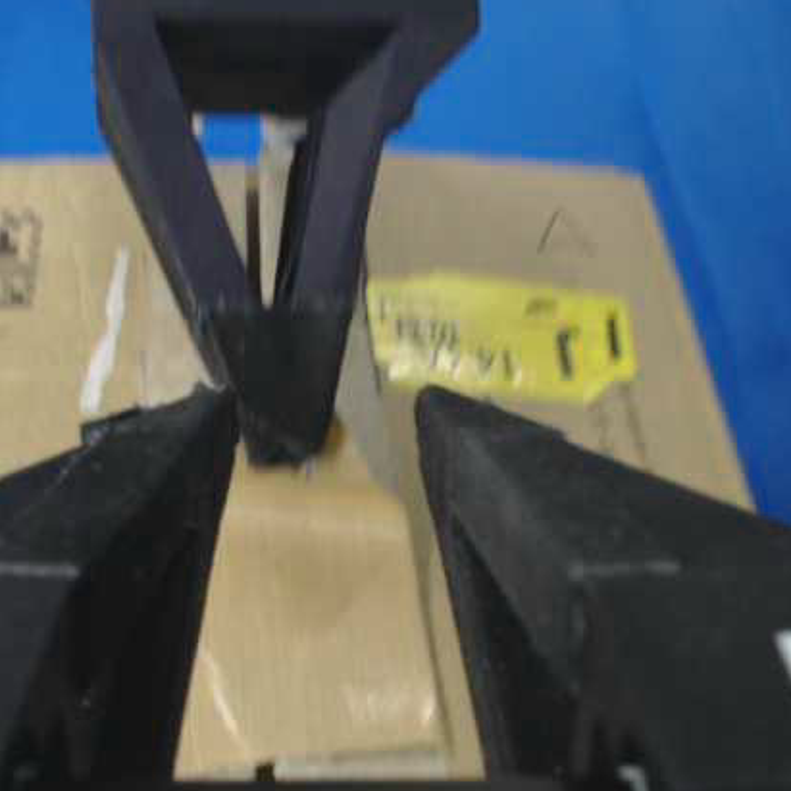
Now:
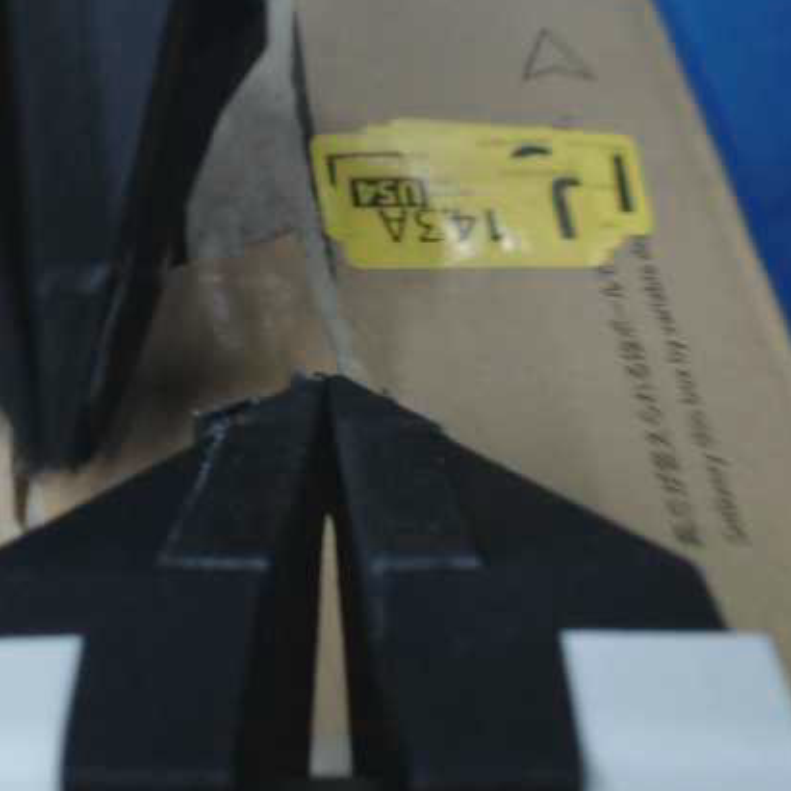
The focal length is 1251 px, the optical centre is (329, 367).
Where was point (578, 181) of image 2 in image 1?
[578, 334]
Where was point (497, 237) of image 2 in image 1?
[510, 374]
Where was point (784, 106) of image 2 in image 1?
[763, 279]
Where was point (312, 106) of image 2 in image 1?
[369, 257]
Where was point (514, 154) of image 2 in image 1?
[528, 308]
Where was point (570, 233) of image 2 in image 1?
[569, 375]
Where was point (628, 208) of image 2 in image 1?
[616, 359]
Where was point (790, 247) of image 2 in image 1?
[761, 400]
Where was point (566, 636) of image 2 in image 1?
on the gripper
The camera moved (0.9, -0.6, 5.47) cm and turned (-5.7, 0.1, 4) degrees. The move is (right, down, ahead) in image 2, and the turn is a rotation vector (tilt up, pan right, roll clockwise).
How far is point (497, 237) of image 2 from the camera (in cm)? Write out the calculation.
In image 1: (510, 374)
Lens distortion: small
With the camera's turn undone = (510, 374) rotated by (5.7, -0.1, -4) degrees = (504, 237)
Shift in x = 504 − 497 = 7 px, too small to triangulate
Estimated depth ≈ 22.0 cm
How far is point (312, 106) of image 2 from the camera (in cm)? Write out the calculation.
In image 1: (369, 257)
Lens distortion: small
With the camera's turn undone = (369, 257) rotated by (5.7, -0.1, -4) degrees = (355, 128)
Shift in x = 355 − 312 = 43 px
Pixels from centre = 355 − 329 = 26 px
Depth = (focal length × move right − pixels from centre × move ahead) ÷ shift = (1251 × 0.9 − 26 × 5.47) ÷ 43 = (1125.9 − 142.22) ÷ 43 = 983.68 ÷ 43 = 22.9 cm
